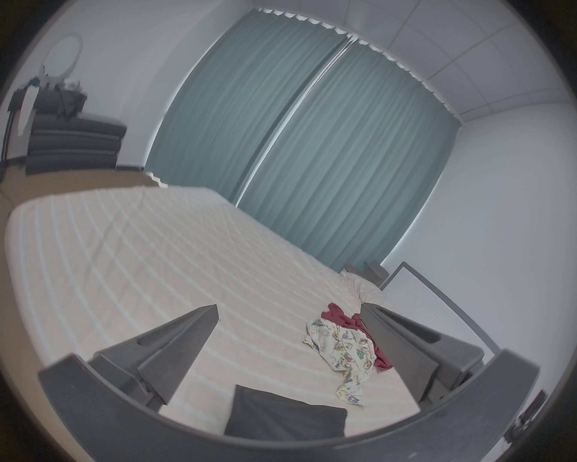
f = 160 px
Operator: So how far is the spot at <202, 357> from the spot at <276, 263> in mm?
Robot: about 668 mm
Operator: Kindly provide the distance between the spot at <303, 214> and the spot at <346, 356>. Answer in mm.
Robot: about 1334 mm
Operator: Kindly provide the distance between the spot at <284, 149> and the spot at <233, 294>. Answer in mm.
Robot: about 1427 mm
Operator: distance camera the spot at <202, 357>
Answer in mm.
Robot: about 283 mm
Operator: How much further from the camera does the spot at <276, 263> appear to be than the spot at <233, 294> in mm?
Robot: about 398 mm
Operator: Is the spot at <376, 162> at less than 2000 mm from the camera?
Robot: yes
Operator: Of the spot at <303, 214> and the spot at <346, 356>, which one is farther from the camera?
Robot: the spot at <303, 214>
